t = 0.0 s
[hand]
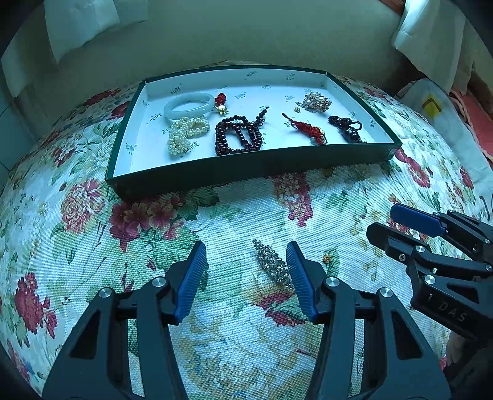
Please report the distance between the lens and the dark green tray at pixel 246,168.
15.6 cm

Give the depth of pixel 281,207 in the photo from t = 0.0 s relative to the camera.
15.8 cm

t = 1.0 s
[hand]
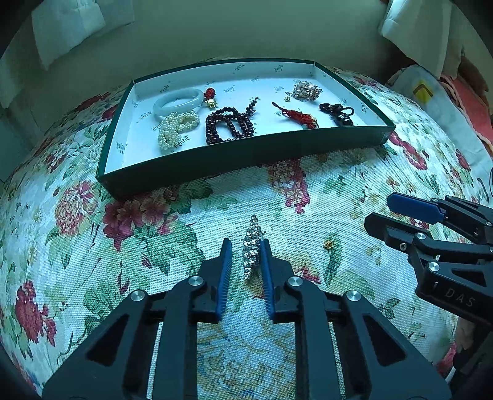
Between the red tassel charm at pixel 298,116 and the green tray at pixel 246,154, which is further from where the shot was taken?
The red tassel charm

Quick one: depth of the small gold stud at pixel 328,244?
13.3 cm

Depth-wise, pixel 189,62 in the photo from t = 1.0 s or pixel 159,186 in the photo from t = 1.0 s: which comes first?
Pixel 159,186 in the photo from t = 1.0 s

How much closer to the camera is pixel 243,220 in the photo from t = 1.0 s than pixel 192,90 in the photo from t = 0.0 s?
12.2 cm

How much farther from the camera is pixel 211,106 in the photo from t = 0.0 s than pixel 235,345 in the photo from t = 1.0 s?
12.3 cm

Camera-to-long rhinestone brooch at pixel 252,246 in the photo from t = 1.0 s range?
12.8 cm

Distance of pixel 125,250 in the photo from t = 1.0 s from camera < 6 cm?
No

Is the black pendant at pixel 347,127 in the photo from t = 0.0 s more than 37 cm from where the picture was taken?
No

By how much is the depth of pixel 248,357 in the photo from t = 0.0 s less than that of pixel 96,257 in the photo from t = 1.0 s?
2.1 cm

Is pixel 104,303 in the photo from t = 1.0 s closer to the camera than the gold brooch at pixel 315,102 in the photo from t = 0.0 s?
Yes

